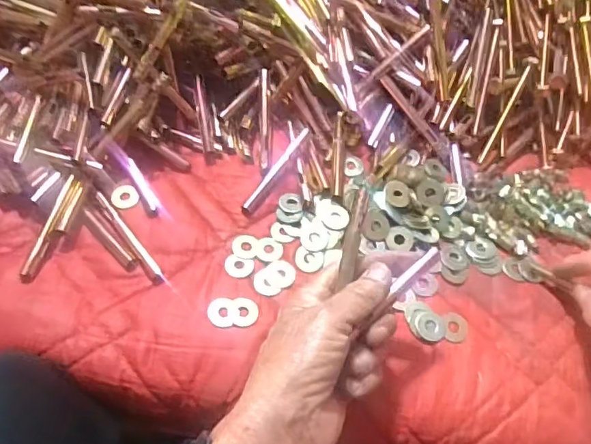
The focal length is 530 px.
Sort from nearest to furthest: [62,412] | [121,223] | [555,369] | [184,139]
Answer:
[62,412] → [555,369] → [121,223] → [184,139]

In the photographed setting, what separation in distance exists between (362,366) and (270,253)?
0.13m

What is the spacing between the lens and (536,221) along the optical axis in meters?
0.44

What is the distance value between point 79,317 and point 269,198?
0.553 feet

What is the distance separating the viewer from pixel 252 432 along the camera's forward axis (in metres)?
0.27

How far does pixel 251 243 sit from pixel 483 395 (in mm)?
200

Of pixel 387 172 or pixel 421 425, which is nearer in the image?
pixel 421 425

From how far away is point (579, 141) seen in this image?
1.581 feet

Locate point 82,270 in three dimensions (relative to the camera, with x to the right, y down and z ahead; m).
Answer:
(-0.158, 0.036, 0.397)

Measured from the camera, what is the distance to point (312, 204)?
1.431 ft

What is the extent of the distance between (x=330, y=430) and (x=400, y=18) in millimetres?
351

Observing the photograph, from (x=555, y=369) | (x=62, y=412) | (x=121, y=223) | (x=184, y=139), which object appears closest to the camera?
(x=62, y=412)

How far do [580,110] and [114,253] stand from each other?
41.9cm

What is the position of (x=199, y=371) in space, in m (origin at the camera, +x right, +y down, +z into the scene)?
(-0.065, 0.101, 0.363)

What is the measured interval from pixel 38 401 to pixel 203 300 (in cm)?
12.1

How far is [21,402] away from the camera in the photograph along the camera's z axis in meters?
0.32

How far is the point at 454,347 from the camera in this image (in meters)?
0.38

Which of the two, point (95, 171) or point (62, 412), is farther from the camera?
point (95, 171)

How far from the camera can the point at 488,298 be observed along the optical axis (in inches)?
16.09

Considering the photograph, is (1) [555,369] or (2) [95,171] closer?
(1) [555,369]

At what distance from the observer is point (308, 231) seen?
424 millimetres

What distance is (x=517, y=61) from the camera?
487 millimetres

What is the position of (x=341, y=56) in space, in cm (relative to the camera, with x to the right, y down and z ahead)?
(4.1, -14.6, 47.0)
